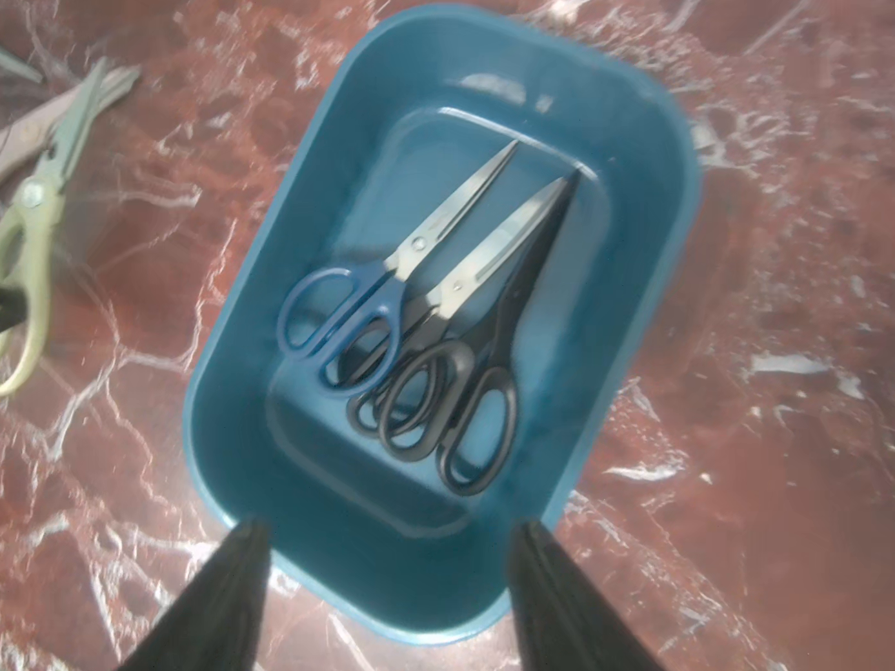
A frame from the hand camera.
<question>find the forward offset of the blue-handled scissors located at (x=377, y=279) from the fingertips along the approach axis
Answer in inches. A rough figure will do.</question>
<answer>About 6 in.</answer>
